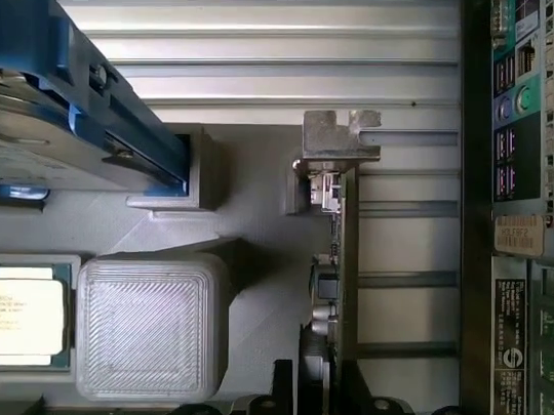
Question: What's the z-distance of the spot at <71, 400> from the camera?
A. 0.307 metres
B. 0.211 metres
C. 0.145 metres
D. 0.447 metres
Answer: B

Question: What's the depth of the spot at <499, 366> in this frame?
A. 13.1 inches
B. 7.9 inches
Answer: B

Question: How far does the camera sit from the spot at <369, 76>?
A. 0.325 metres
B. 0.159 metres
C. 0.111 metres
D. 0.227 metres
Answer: D

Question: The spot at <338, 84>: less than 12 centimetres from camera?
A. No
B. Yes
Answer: A

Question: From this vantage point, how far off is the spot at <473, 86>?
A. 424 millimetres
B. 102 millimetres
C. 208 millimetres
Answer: C

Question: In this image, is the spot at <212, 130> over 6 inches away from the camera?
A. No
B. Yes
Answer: B

